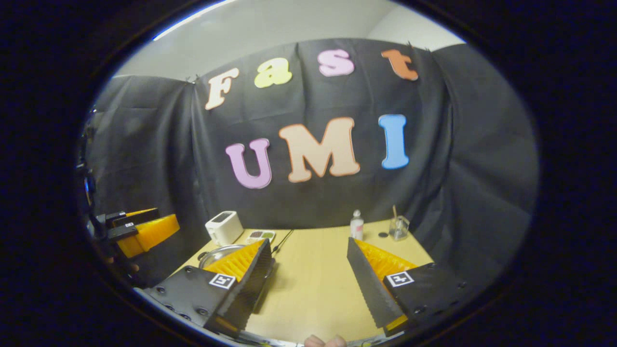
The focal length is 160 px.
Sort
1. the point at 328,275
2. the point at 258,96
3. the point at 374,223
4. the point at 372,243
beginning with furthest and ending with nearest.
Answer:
the point at 374,223
the point at 258,96
the point at 372,243
the point at 328,275

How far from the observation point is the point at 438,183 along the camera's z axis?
721 millimetres

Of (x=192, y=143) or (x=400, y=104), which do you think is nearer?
(x=400, y=104)

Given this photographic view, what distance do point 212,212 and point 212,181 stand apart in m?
0.223

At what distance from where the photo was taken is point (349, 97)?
67.6 cm

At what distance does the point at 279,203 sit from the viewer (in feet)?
2.795

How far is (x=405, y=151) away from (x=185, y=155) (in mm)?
1290

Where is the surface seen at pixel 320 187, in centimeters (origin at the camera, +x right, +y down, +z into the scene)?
(6.2, 6.2, 80.9)

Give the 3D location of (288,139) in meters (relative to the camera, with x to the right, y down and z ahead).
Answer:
(-0.107, -0.218, 0.762)

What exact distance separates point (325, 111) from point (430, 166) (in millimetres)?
708

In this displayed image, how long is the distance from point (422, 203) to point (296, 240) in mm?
804

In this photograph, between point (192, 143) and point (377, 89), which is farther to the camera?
point (192, 143)

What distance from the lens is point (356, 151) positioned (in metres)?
0.743

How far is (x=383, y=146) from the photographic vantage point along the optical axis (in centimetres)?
72.1

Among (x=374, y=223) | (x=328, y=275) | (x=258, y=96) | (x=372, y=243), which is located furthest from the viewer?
(x=374, y=223)

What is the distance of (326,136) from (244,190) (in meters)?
0.568

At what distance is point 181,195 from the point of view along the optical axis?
73.2 centimetres

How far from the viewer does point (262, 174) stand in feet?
2.698

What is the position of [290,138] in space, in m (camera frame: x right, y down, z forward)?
(-0.095, -0.223, 0.760)

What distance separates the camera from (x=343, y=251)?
2.029 feet

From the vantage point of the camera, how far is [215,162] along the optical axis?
0.783m

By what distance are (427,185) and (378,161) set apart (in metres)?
0.392
